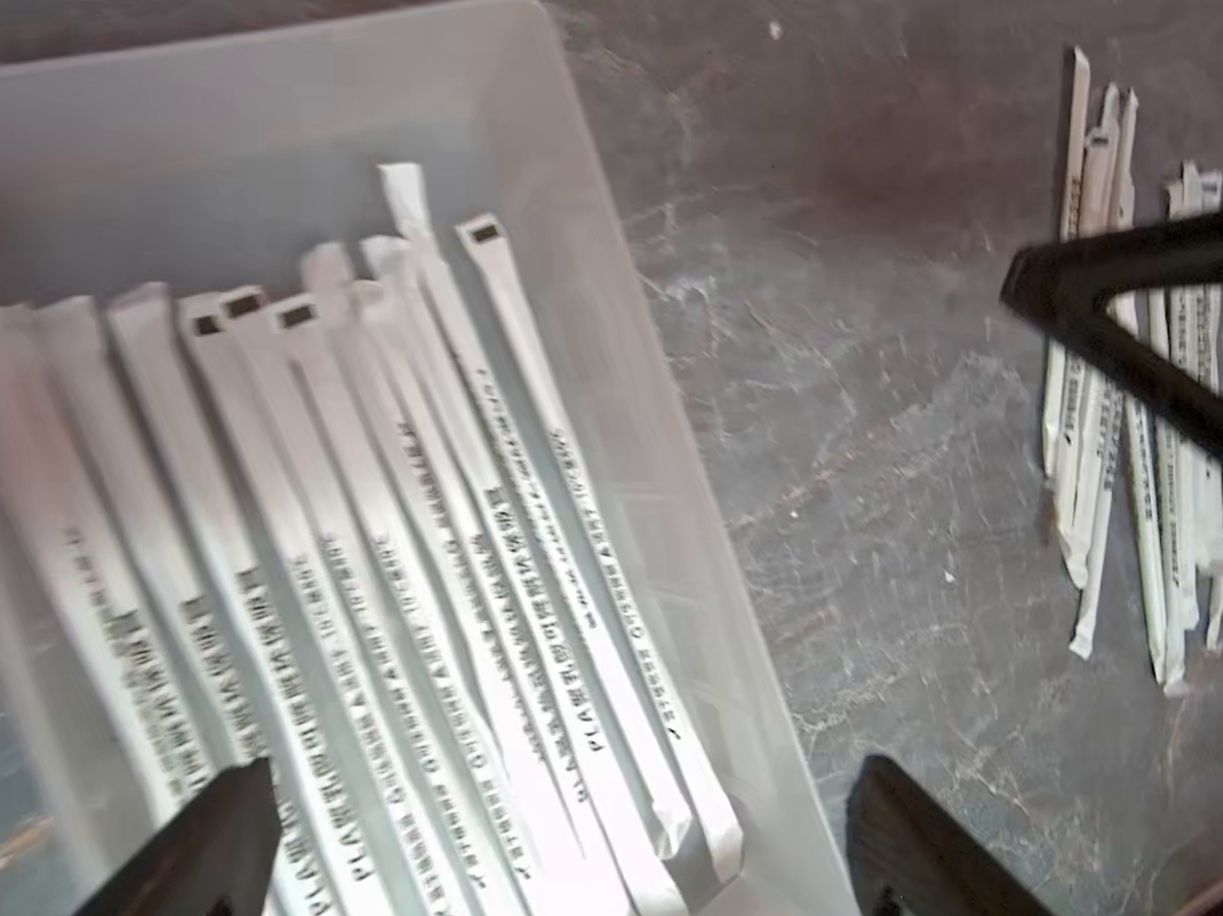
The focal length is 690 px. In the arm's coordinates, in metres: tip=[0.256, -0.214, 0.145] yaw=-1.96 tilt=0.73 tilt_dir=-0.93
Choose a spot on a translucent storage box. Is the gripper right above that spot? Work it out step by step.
Translucent storage box: at (45, 182)
Where the gripper would land: (383, 637)
Offset right in the image ≈ -0.095 m
Offset up in the image ≈ 0.122 m
Image right, in the arm's axes = (cos(yaw), sin(yaw)) = (cos(-1.96), sin(-1.96)) = (-0.379, -0.925)
Image up, in the arm's axes = (-sin(yaw), cos(yaw)) = (0.925, -0.379)
Move = offset right × image right + offset up × image up = -0.095 × (-0.379, -0.925) + 0.122 × (0.925, -0.379) = (0.149, 0.042) m
New position = tip + move = (0.256, -0.214) + (0.149, 0.042) = (0.405, -0.172) m
Length of the move = √(0.149² + 0.042²) = 0.155 m
Lined up (within 0.02 m)? 0.155 ≥ 0.02, so no
